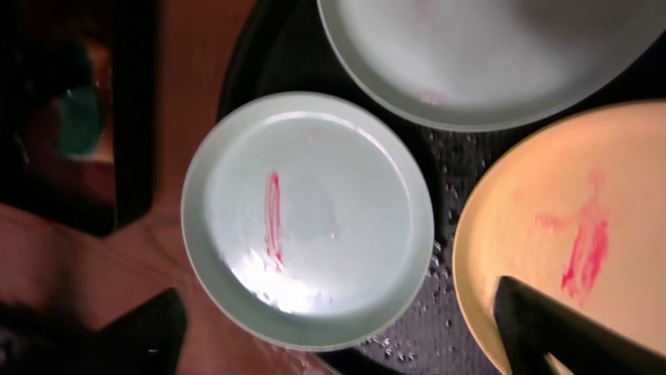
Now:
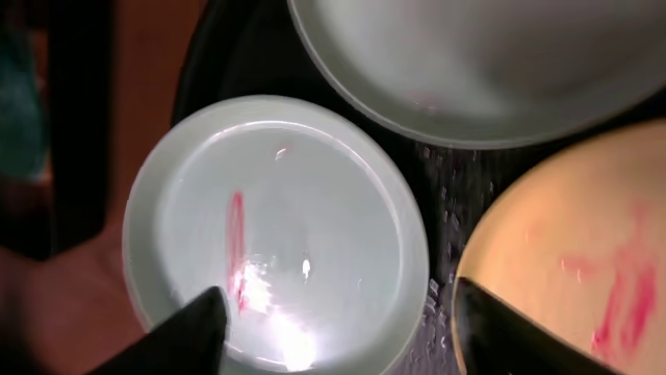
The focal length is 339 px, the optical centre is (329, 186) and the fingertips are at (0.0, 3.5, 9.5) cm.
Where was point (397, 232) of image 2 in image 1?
[408, 202]
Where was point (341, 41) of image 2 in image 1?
[364, 50]
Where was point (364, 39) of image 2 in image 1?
[382, 46]
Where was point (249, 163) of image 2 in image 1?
[284, 148]
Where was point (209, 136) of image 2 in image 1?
[250, 127]
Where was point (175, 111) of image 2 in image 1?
[220, 109]
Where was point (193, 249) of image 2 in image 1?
[236, 221]
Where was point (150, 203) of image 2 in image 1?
[201, 184]
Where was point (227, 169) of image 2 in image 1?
[265, 153]
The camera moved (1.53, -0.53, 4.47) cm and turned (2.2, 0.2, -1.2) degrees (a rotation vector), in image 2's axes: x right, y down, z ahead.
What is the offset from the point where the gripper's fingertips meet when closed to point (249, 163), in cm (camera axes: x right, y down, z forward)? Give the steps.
Match in image 1: (284, 148)
Lens distortion: small
With the camera's turn undone = (284, 148) rotated by (-2.2, -0.2, 1.2) degrees = (284, 160)
Disparity in x = 284 - 249 = 35 px
Pixels from centre = 284 - 329 = -45 px
Depth = (focal length * move right - pixels from centre * move ahead) / disparity = (339 * 1.53 - (-45) * 4.47) / 35 = (518.67 - (-201.15)) / 35 = 719.82 / 35 = 20.6 cm
Right of the camera = (x - centre x) * depth / focal length = (249 - 329) * 20.6 / 339 = -4.9 cm
Down from the camera = (y - centre y) * depth / focal length = (163 - 186) * 20.6 / 339 = -1.4 cm
Offset = (right, down, depth) - fingertips = (-4.9, -1.4, 20.6) - (0.0, 3.5, 9.5) = (-4.9, -4.9, 11.1) cm
Would closing now pinch that exact spot? no
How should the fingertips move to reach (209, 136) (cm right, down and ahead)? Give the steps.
Match in image 1: (250, 127)
Lens distortion: small
With the camera's turn undone = (250, 127) rotated by (-2.2, -0.2, 1.2) degrees = (250, 139)
Disparity in x = 250 - 209 = 41 px
Pixels from centre = 250 - 329 = -79 px
Depth = (focal length * move right - pixels from centre * move ahead) / disparity = (339 * 1.53 - (-79) * 4.47) / 41 = (518.67 - (-353.13)) / 41 = 871.8 / 41 = 21.3 cm
Right of the camera = (x - centre x) * depth / focal length = (209 - 329) * 21.3 / 339 = -7.5 cm
Down from the camera = (y - centre y) * depth / focal length = (136 - 186) * 21.3 / 339 = -3.1 cm
Offset = (right, down, depth) - fingertips = (-7.5, -3.1, 21.3) - (0.0, 3.5, 9.5) = (-7.5, -6.6, 11.8) cm
Would closing now pinch that exact spot? no
